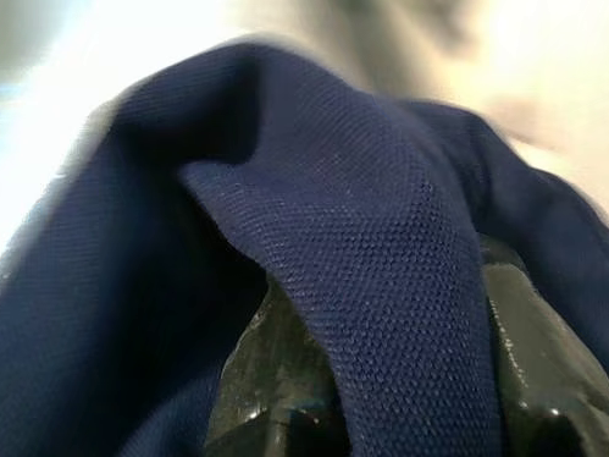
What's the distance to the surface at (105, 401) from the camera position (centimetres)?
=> 7.4 centimetres
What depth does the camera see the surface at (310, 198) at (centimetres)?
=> 6.7 centimetres
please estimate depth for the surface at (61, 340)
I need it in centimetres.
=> 7.1 centimetres
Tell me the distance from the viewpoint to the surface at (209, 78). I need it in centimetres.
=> 8.2 centimetres
